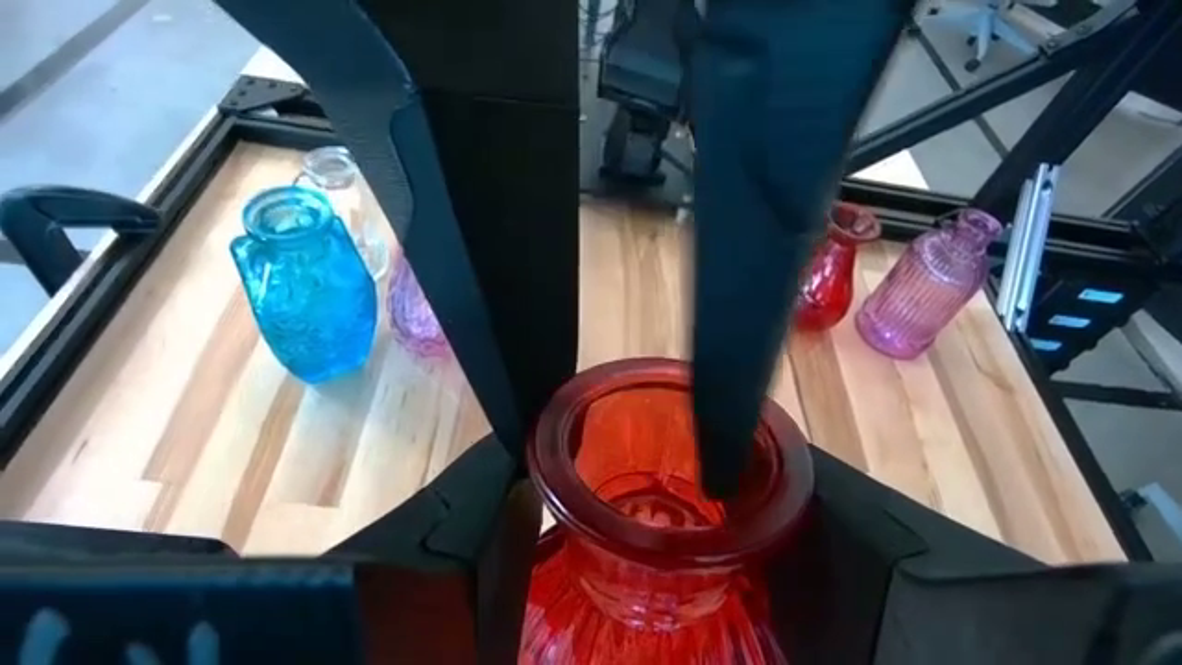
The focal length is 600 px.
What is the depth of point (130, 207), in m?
0.43
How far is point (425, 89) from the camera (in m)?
0.06
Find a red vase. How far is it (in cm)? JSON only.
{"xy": [647, 584], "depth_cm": 7.3}
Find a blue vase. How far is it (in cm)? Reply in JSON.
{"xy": [298, 259], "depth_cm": 33.2}
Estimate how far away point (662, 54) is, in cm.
45.1
